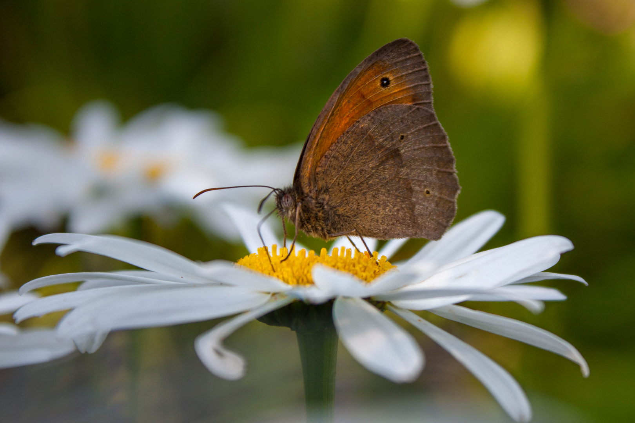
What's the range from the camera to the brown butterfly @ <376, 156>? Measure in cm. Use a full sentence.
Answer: Measured from the camera, the brown butterfly @ <376, 156> is 9.3 cm away.
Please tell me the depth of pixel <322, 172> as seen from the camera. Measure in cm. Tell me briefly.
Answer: The range from the camera to pixel <322, 172> is 9.2 cm.
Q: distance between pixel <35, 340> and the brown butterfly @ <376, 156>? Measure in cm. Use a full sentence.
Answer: The segment joining pixel <35, 340> and the brown butterfly @ <376, 156> has a length of 4.6 cm.
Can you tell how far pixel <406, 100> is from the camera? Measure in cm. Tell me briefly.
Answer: In camera coordinates, pixel <406, 100> has a depth of 9.3 cm.
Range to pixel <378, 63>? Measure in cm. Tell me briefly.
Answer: Judging by eye, pixel <378, 63> is 8.9 cm from the camera.
